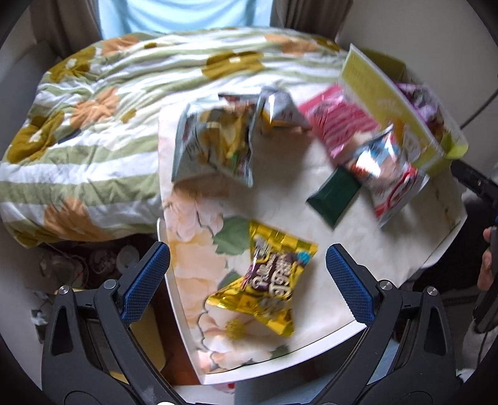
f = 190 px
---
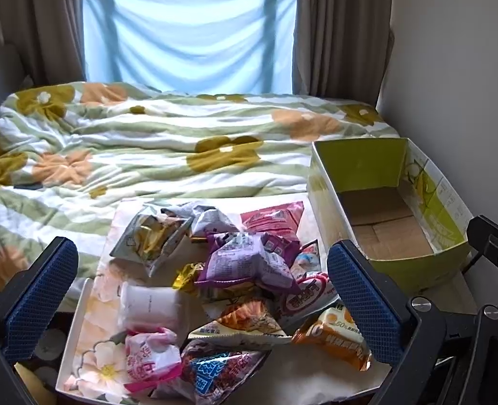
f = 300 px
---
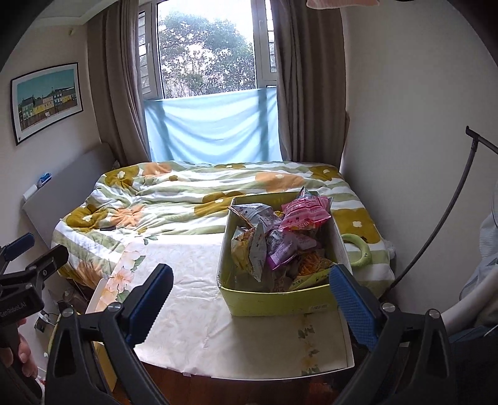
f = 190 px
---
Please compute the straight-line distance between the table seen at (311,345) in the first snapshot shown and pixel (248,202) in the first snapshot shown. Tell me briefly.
About 211mm apart.
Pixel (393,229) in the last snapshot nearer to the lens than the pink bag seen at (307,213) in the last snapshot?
No.
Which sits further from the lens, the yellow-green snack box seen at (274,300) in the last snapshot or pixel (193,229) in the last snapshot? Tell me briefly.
Pixel (193,229) in the last snapshot is deeper.
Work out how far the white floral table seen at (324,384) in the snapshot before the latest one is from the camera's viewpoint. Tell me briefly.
About 335mm.
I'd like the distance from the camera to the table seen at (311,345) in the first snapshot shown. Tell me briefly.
The camera is 170mm from the table seen at (311,345) in the first snapshot shown.
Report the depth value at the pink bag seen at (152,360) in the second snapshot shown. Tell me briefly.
It's about 318mm away.
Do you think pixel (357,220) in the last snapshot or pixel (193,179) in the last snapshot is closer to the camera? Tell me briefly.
Going with pixel (357,220) in the last snapshot.
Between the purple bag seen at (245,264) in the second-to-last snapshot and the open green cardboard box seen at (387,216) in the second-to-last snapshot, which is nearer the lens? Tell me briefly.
The purple bag is in front.
